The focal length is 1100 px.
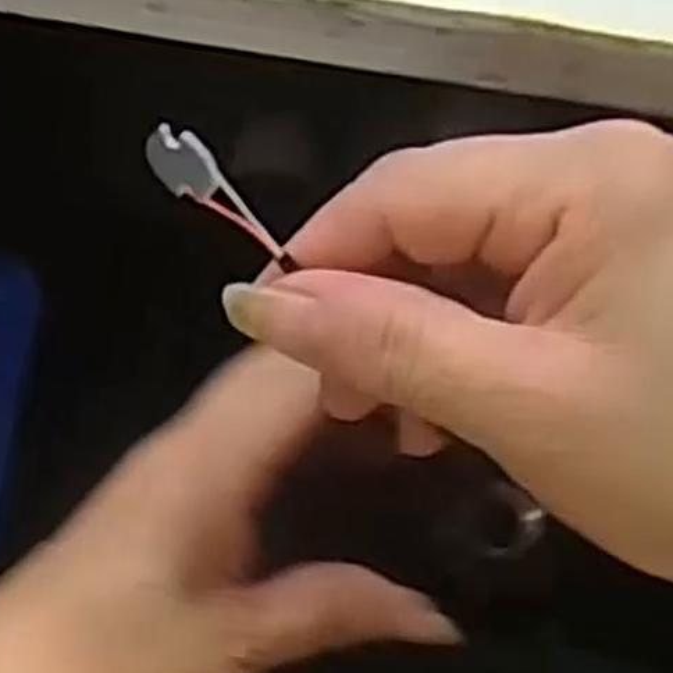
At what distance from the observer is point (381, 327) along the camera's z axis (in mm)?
195

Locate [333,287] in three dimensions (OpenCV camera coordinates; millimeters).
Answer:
(-1, -9, 201)

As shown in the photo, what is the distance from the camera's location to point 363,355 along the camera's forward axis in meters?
0.197

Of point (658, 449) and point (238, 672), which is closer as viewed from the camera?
point (658, 449)

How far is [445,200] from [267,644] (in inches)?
4.59

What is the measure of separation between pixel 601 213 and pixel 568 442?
3.8cm

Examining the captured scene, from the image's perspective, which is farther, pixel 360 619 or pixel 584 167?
pixel 360 619

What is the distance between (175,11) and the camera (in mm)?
246

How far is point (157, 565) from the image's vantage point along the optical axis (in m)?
0.245

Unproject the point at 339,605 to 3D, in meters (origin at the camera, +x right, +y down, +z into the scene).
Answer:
(0.001, 0.063, 0.256)

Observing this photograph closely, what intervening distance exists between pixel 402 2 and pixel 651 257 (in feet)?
0.276

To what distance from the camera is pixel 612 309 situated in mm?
184

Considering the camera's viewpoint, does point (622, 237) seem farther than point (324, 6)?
No

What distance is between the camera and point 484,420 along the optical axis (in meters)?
0.187

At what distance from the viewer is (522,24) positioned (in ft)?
0.773

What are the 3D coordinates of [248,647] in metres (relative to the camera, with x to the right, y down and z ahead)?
(-0.020, 0.072, 0.251)

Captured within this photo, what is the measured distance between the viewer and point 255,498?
0.251 metres

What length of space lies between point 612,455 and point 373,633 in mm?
95

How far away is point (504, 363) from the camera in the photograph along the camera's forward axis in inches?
7.27

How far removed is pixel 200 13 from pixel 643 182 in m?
0.110
